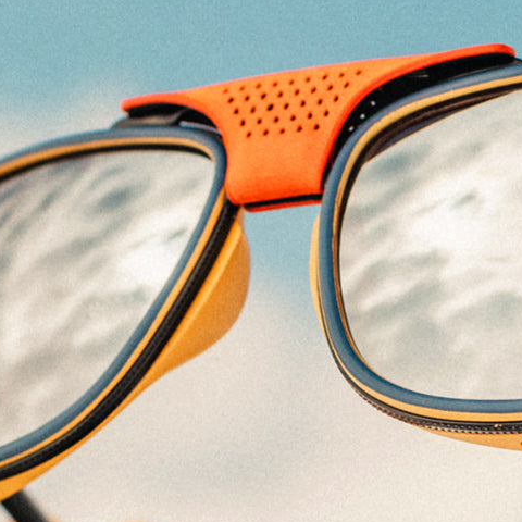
> what length is the orange nose bridge @ (291, 119)
Measure in centimetres. Number only.
5.0
> In this picture, how far from the camera is the sunglasses frame @ (322, 183) (centimetres)? Number only.
21.0
> Estimate the camera's range to the orange nose bridge @ (291, 119). Measure in centimetres. Number only.
21.3
